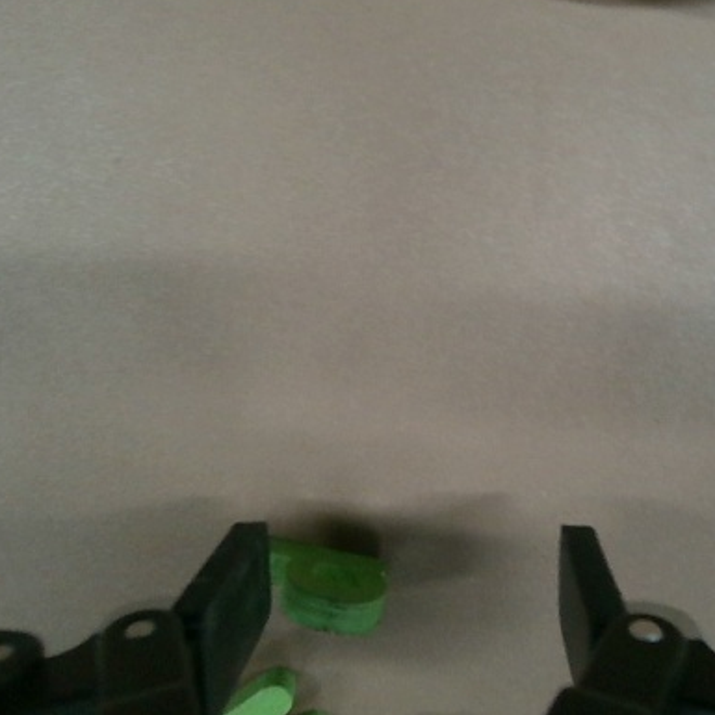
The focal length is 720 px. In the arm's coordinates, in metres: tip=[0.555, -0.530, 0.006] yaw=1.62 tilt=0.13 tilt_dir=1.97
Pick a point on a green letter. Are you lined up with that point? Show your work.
Green letter: pixel (325, 584)
Going straight down, the gripper lands at: (408, 558)
Gap right in the picture ≈ -0.019 m
Gap up in the picture ≈ 0.002 m
Picture right, in the arm's axes = (cos(yaw), sin(yaw)) = (cos(1.62), sin(1.62)) = (-0.049, 0.999)
Picture up, in the arm's axes = (-sin(yaw), cos(yaw)) = (-0.999, -0.049)
Move = gap right · picture right + gap up · picture up = -0.019 · (-0.049, 0.999) + 0.002 · (-0.999, -0.049) = (-0.001, -0.019) m
Goal = tip + move = (0.555, -0.530) + (-0.001, -0.019) = (0.554, -0.549) m
Length of the move = √((-0.001)² + (-0.019)²) = 0.019 m
Lined up (within 0.02 m)? 0.019 < 0.02, so yes
